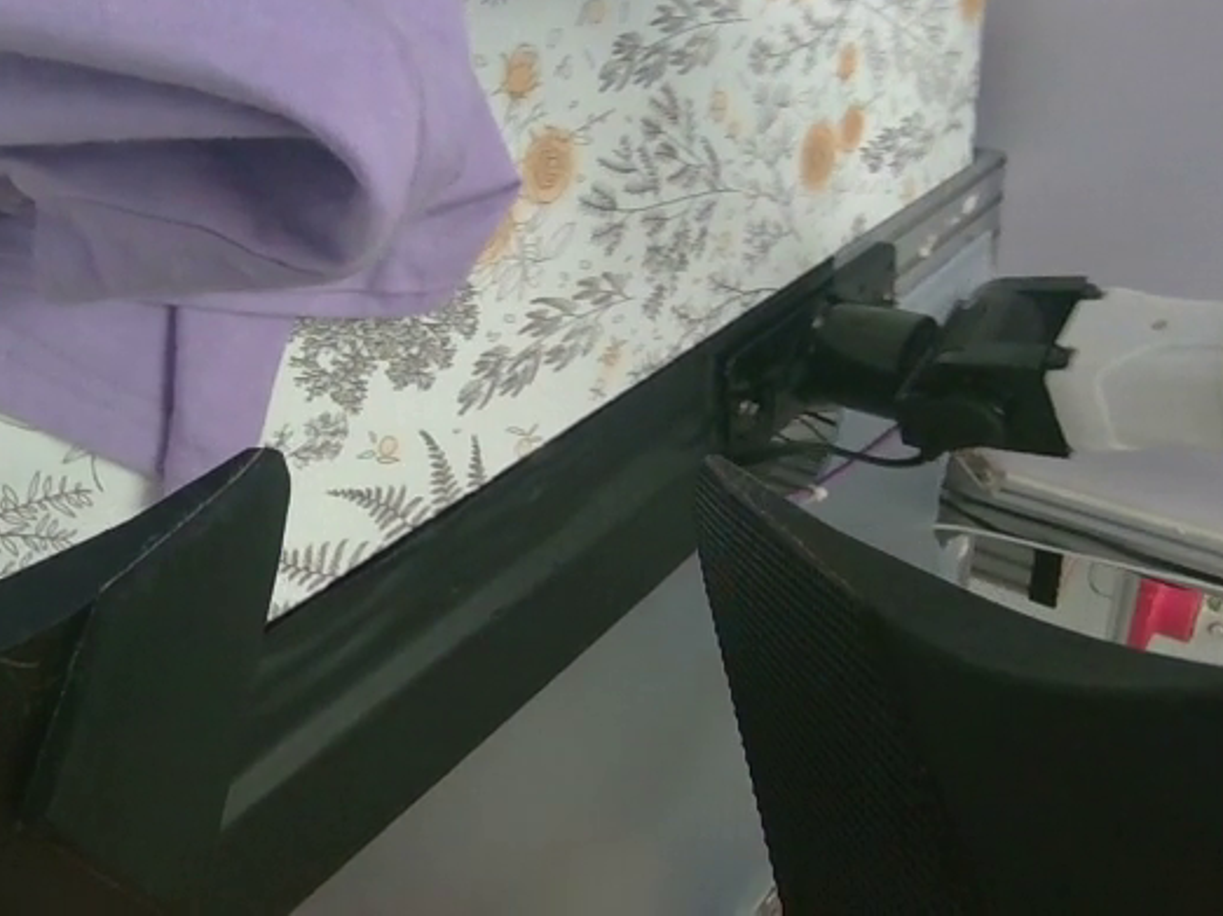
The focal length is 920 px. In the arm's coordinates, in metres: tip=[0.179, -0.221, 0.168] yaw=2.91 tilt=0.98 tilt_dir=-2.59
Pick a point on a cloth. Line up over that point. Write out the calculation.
Cloth: at (120, 97)
Where the gripper would land: (95, 336)
Error right in the picture ≈ -0.035 m (as if seen from straight overhead; perspective puts the point's pixel right of the landing spot)
Error up in the picture ≈ 0.060 m
Picture right, in the arm's axes = (cos(yaw), sin(yaw)) = (cos(2.91), sin(2.91)) = (-0.973, 0.230)
Picture up, in the arm's axes = (-sin(yaw), cos(yaw)) = (-0.230, -0.973)
Move = error right × picture right + error up × picture up = -0.035 × (-0.973, 0.230) + 0.060 × (-0.230, -0.973) = (0.020, -0.066) m
Target = tip + move = (0.179, -0.221) + (0.020, -0.066) = (0.199, -0.287) m
Distance to move = √(0.020² + (-0.066)²) = 0.069 m
Lined up to begin with (within 0.02 m)? 0.069 ≥ 0.02, so no
